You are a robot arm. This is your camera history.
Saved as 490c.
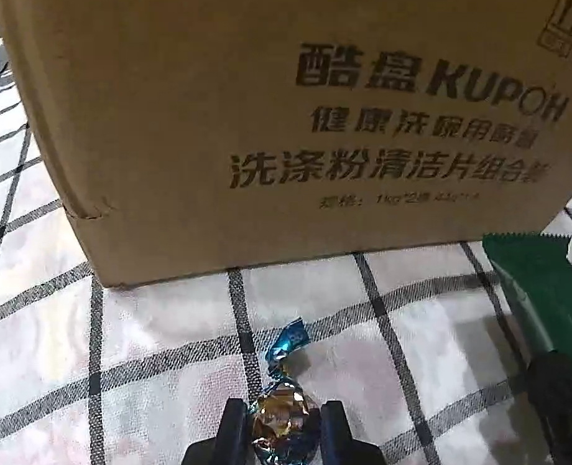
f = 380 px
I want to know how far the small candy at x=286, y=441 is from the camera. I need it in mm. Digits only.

100

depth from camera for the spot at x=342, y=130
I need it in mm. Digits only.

108

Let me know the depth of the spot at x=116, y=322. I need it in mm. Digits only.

135

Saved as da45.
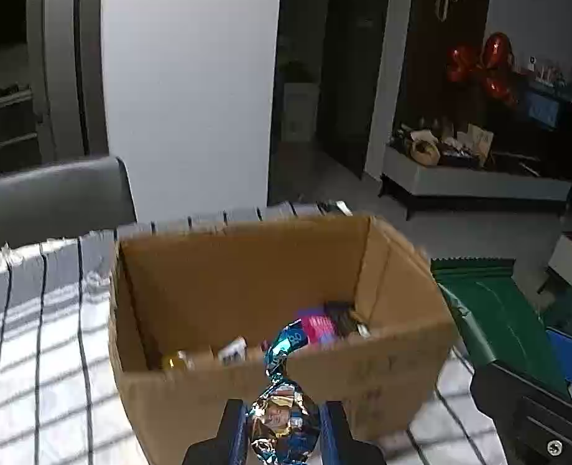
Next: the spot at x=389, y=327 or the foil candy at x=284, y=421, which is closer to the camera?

foil candy at x=284, y=421

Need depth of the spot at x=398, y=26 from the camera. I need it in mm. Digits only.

2251

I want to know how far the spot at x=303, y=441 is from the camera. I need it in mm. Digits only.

100

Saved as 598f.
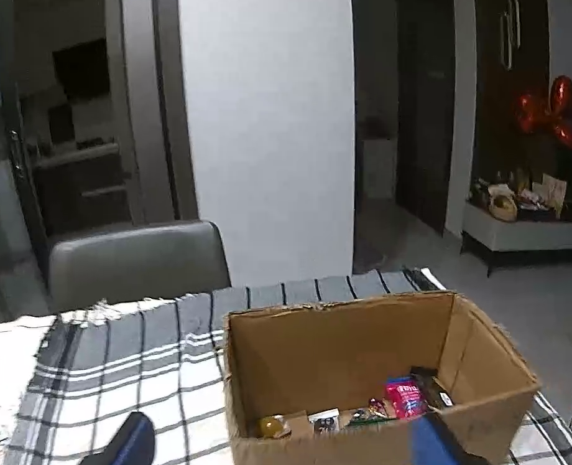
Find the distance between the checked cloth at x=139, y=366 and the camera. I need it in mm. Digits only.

492

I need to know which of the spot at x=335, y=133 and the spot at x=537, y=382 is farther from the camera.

spot at x=335, y=133

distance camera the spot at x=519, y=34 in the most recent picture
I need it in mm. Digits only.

1939

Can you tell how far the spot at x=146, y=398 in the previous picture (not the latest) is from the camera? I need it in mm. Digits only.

178

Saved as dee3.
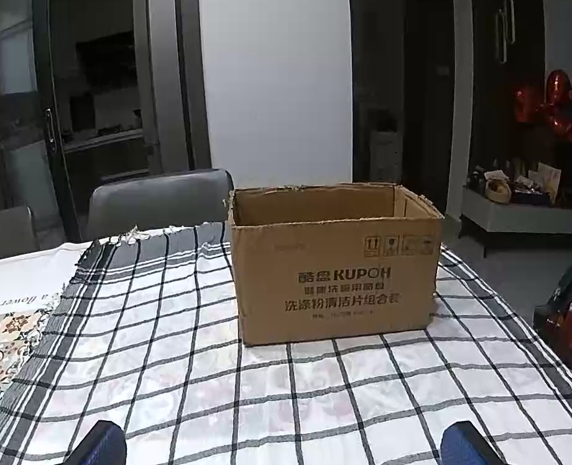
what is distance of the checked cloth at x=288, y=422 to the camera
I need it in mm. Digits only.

330

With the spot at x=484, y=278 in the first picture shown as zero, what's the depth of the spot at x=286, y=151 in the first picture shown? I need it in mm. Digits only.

-60

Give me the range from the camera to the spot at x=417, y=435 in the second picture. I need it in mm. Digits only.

310

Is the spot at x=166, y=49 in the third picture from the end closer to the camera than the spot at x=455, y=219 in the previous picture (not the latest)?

yes

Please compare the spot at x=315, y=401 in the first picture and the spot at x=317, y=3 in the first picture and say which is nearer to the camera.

spot at x=317, y=3 in the first picture

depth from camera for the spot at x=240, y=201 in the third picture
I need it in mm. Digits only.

1429

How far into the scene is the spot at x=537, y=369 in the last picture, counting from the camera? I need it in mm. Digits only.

368

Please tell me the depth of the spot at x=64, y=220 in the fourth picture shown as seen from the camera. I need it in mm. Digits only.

1665

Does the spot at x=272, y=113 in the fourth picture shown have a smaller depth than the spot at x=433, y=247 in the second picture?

yes

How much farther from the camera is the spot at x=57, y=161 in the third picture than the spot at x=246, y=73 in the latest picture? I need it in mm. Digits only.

1452

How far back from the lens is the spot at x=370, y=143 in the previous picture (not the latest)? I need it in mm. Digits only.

3473

